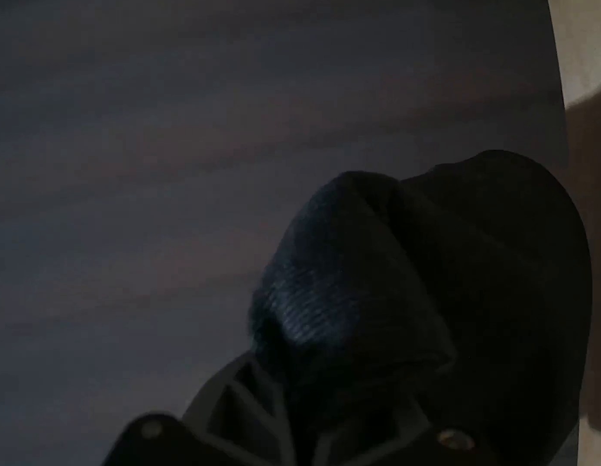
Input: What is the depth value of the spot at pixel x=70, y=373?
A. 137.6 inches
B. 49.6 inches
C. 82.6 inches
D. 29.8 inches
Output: D. 29.8 inches
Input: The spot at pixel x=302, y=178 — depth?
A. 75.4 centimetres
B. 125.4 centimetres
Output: A. 75.4 centimetres
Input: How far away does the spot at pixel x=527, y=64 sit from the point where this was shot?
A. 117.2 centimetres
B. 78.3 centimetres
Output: B. 78.3 centimetres
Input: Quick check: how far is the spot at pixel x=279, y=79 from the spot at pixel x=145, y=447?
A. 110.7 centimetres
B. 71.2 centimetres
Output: B. 71.2 centimetres
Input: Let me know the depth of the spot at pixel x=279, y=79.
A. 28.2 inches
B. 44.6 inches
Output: A. 28.2 inches
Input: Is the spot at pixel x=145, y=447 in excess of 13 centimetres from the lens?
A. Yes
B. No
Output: B. No
